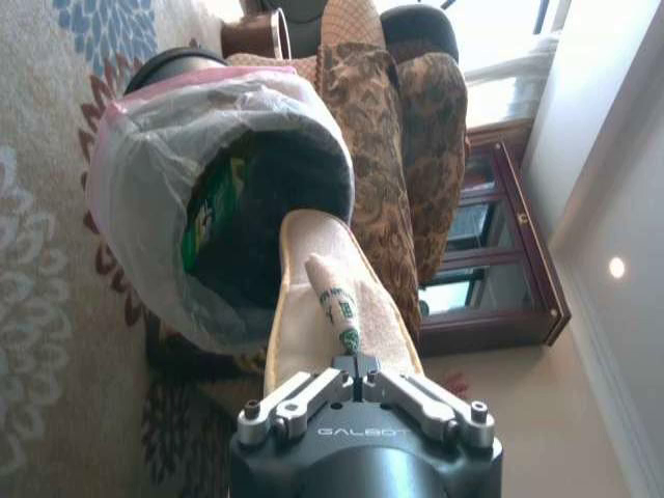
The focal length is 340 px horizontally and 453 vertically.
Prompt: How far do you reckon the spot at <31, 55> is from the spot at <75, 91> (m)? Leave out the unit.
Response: 0.084

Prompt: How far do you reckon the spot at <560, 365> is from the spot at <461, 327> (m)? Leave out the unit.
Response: 0.884

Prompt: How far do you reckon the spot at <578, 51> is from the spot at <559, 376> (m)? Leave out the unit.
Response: 1.906

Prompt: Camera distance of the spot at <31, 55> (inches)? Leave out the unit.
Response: 23.5

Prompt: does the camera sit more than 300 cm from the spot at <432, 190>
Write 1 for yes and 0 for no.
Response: 0

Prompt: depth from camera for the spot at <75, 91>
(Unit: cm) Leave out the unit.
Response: 67.8

